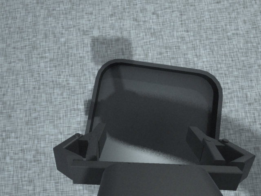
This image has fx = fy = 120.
Depth to the tray at (153, 110), please.
=> 21.4 centimetres
Depth estimate for the surface at (42, 98), please.
=> 22.8 centimetres
What distance separates the surface at (93, 119) from the camera?
=> 21.7 centimetres
Need depth of the surface at (44, 48) from the camera.
=> 23.9 centimetres
how far away is the surface at (175, 145) from the camera in this shot
=> 20.6 centimetres
